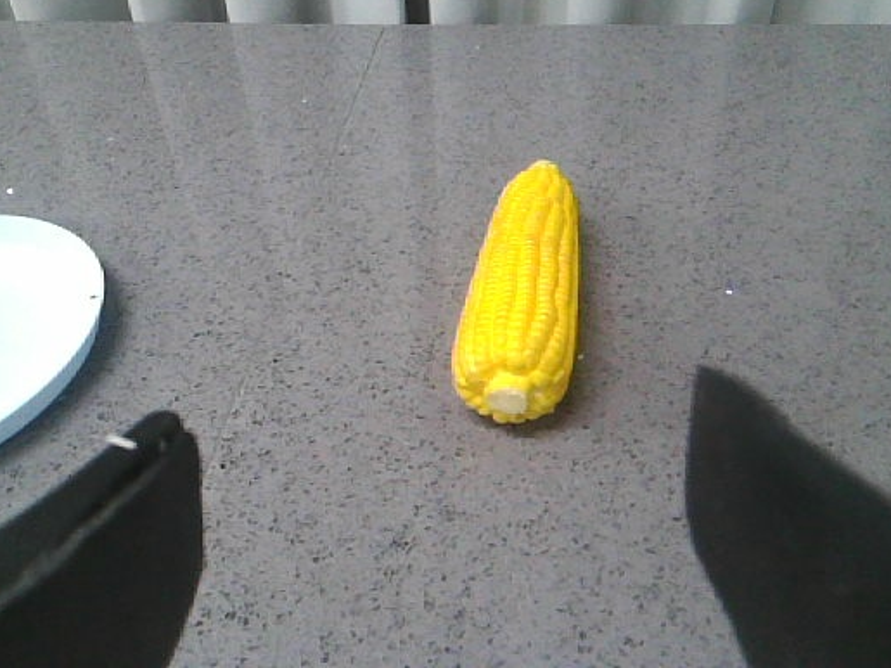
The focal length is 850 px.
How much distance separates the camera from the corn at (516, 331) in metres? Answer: 0.346
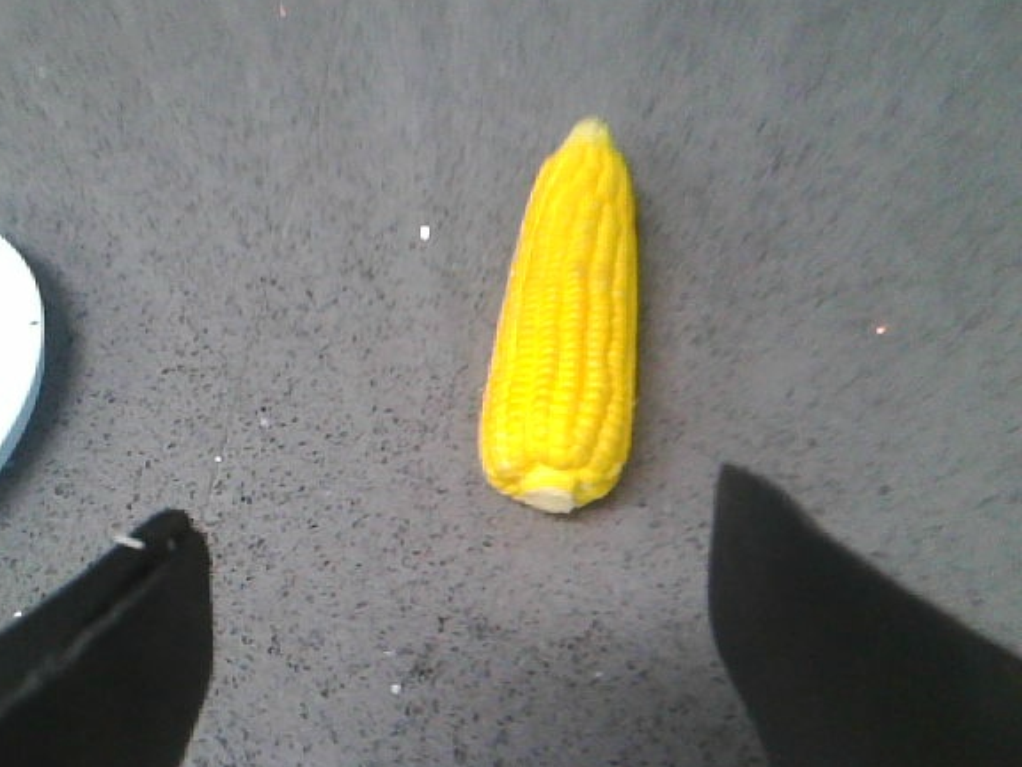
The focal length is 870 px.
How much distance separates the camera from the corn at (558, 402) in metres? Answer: 0.281
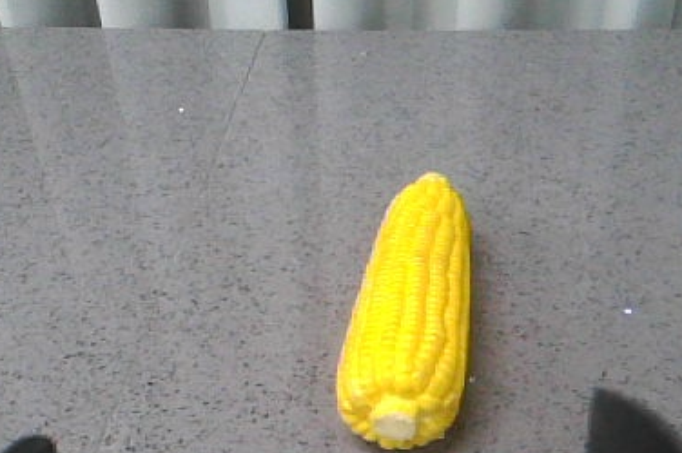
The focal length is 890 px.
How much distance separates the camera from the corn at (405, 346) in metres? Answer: 0.344
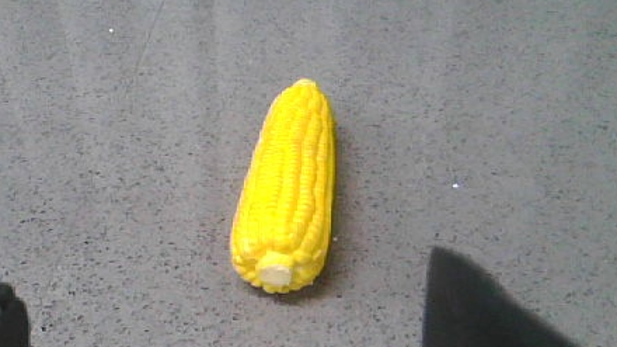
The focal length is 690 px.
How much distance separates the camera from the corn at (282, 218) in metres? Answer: 0.341
